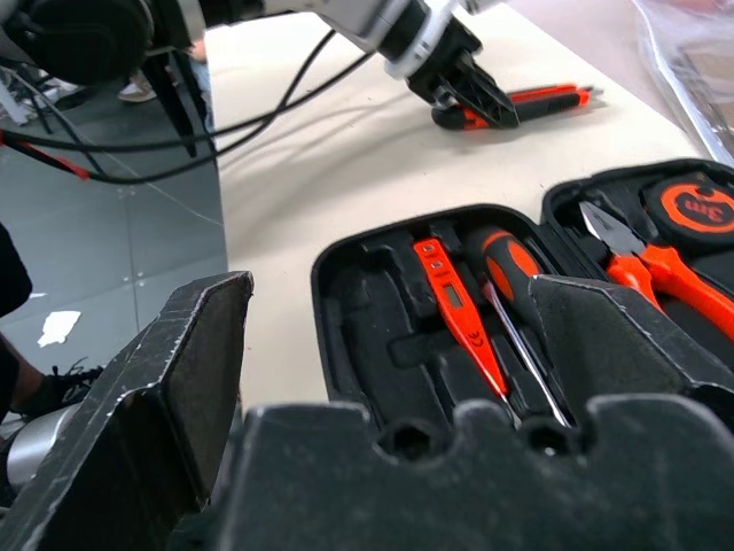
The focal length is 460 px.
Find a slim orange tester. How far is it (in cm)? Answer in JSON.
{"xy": [454, 305], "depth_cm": 24.4}
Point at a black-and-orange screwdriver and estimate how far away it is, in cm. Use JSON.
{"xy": [510, 269], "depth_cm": 25.2}
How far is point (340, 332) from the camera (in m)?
0.239
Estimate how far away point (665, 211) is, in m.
0.272
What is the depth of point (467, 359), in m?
0.225
